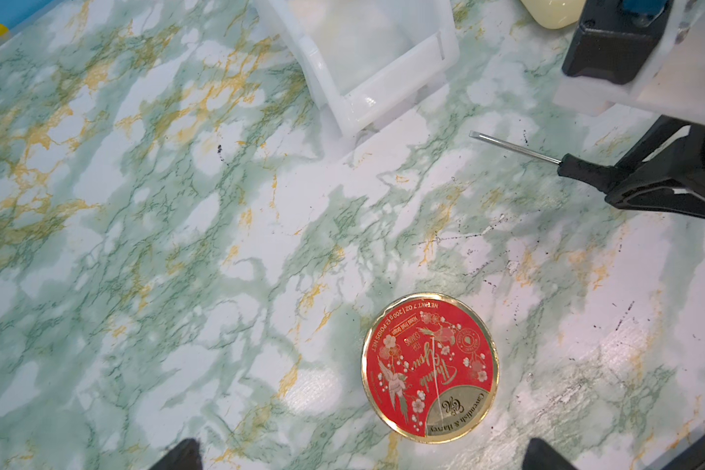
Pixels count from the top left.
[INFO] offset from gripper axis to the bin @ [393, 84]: Right 0.03 meters, up 0.09 meters
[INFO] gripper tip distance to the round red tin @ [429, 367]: 0.16 meters
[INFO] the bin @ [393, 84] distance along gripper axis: 0.25 meters
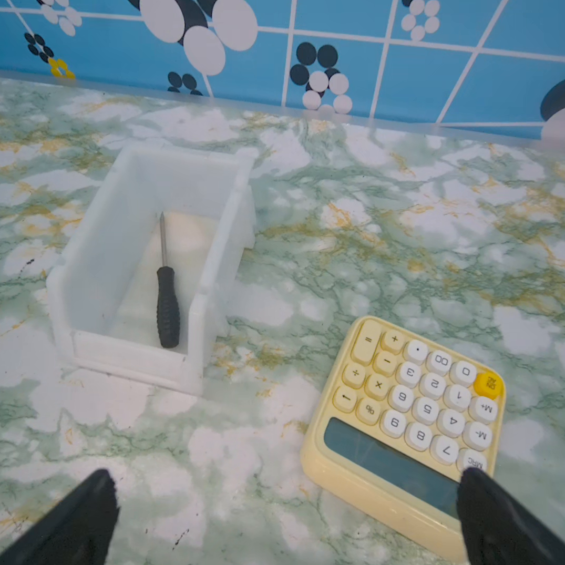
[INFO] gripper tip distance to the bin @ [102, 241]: 0.26 meters
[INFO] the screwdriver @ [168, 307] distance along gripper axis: 0.21 meters
